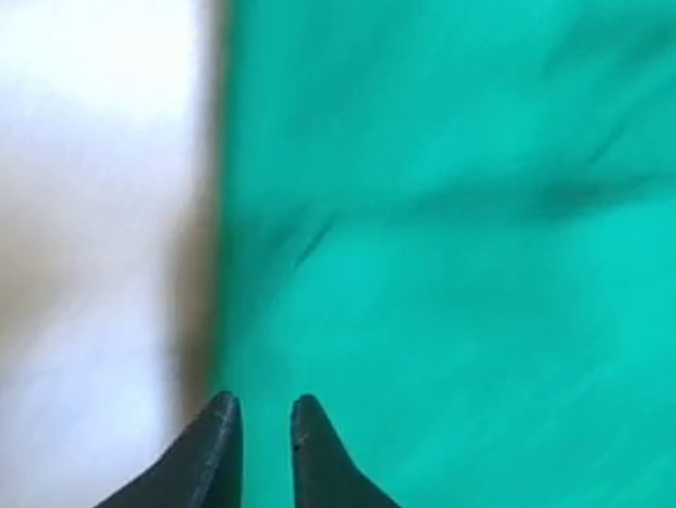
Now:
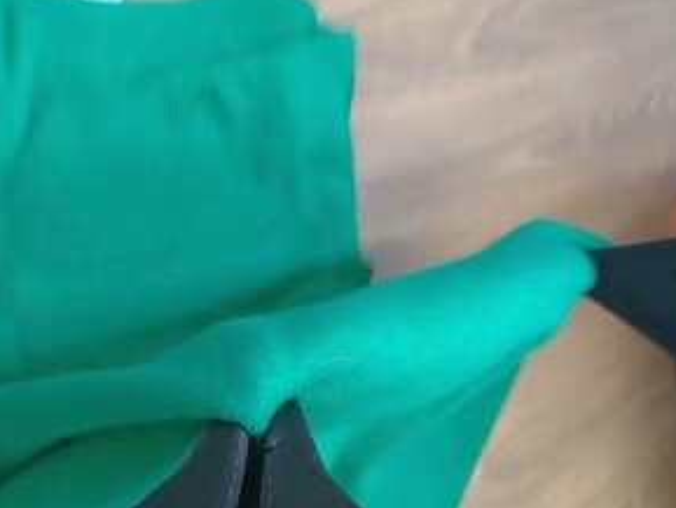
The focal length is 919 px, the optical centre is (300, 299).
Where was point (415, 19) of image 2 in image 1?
out of view
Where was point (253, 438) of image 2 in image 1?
on the gripper
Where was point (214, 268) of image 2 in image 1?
out of view
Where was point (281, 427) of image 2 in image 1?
on the gripper
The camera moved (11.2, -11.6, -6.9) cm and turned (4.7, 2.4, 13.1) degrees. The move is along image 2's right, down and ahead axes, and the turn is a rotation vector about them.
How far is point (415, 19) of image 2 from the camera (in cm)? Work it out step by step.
In image 1: out of view, so can't triangulate
Estimated depth ≈ 43.1 cm
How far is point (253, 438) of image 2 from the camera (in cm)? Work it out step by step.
In image 1: it moves with the camera, so can't triangulate
Estimated depth ≈ 12.2 cm
